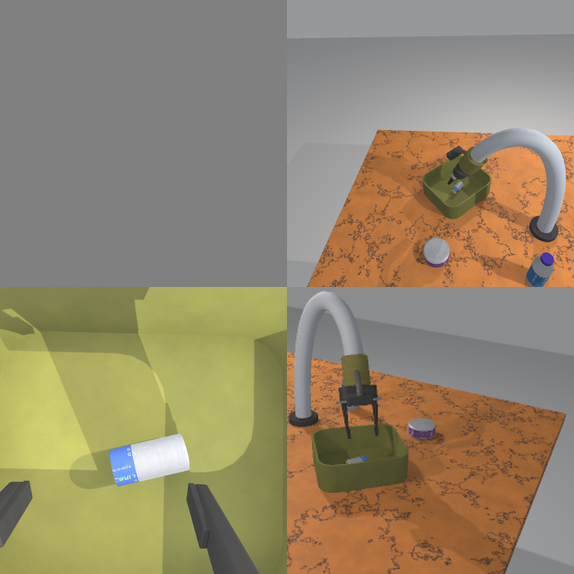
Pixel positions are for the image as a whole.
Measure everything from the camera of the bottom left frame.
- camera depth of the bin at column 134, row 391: 183 millimetres
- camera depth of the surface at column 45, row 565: 178 millimetres
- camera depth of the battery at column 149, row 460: 156 millimetres
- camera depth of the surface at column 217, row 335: 184 millimetres
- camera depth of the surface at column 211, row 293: 132 millimetres
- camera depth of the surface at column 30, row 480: 180 millimetres
